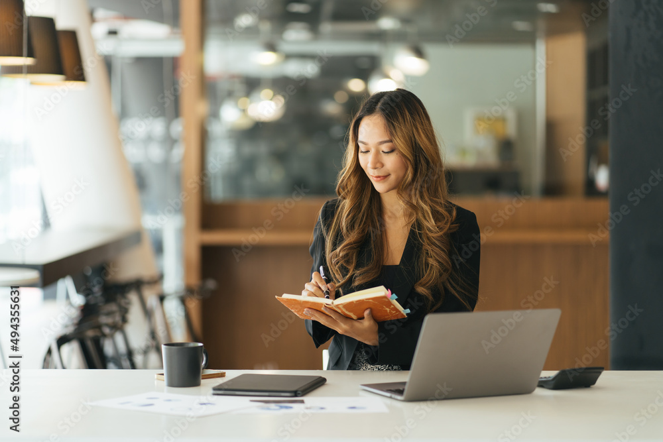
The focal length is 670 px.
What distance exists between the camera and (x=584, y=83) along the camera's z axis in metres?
5.61

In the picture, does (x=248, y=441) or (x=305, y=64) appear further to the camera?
(x=305, y=64)

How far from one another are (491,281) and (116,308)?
2.28 m

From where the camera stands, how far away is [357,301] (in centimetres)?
142

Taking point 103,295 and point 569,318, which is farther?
point 569,318

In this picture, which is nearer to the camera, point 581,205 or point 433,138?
point 433,138

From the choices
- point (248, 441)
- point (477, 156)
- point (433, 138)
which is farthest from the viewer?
point (477, 156)

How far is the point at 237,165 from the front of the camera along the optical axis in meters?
7.53

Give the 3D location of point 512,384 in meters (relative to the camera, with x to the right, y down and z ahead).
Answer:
(0.35, 0.32, 1.31)

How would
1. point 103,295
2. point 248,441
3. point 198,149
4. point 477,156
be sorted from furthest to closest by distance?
1. point 477,156
2. point 198,149
3. point 103,295
4. point 248,441

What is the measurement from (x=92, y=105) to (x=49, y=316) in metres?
1.30

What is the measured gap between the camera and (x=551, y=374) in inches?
60.0

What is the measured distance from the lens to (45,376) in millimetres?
1447

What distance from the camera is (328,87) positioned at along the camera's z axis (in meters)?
7.57

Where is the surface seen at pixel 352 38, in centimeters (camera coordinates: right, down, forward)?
(23, -203, 743)

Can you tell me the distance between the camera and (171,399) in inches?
49.6

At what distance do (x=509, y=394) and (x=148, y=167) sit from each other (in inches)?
233

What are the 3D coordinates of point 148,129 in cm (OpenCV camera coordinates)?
(-185, -92, 677)

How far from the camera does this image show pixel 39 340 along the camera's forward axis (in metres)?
3.70

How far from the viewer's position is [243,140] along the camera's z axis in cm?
755

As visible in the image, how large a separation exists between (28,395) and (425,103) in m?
6.19

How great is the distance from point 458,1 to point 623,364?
16.8 feet

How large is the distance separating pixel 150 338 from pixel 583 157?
4.31 m
